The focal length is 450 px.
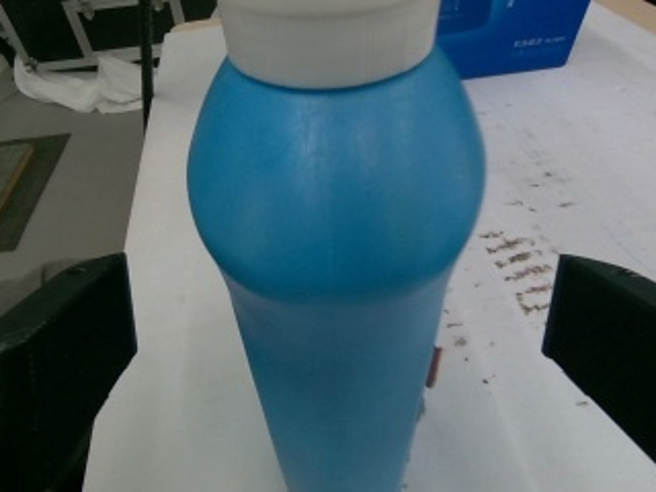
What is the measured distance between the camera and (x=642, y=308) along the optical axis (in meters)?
0.077

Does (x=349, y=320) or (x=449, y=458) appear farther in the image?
(x=449, y=458)

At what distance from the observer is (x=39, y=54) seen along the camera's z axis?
1.731 metres

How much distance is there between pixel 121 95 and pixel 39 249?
2.596 ft

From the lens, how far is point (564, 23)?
39.6cm

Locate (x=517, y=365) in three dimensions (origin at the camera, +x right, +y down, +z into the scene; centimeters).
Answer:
(9.1, 5.8, 22.1)

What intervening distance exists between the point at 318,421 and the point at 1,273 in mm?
1374

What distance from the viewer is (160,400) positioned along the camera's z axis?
21.3 centimetres

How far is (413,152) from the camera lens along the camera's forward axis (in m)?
0.066

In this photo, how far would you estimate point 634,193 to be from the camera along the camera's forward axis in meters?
0.304

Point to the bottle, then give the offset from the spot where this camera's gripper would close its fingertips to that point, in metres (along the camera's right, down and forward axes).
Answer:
[337, 255], offset (0.001, -0.005, -0.048)

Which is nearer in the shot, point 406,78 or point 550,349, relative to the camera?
point 406,78

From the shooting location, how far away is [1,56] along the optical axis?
2.170 meters

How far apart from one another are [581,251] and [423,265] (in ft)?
0.788

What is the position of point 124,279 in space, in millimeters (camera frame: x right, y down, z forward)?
(-41, 7, 87)

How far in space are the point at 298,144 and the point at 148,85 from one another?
0.414m

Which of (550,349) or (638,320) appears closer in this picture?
(638,320)

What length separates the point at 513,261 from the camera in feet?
0.873
